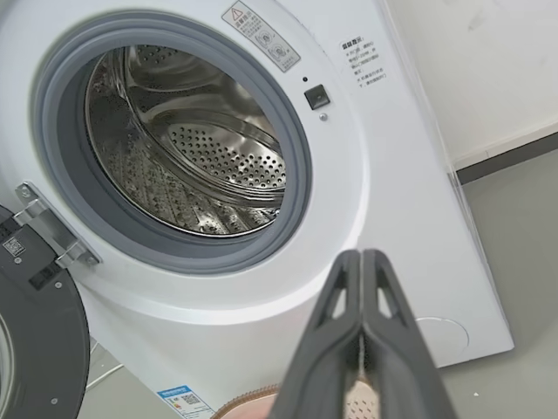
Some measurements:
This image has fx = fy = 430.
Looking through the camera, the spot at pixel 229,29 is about 18.2 in away.
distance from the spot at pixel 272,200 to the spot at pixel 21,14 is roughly 20.0 in
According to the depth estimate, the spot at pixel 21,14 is 19.8 in from the camera.
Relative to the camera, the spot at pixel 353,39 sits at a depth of 16.5 in.
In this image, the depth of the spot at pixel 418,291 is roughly 21.9 in.
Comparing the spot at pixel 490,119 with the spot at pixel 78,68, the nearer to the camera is the spot at pixel 78,68.
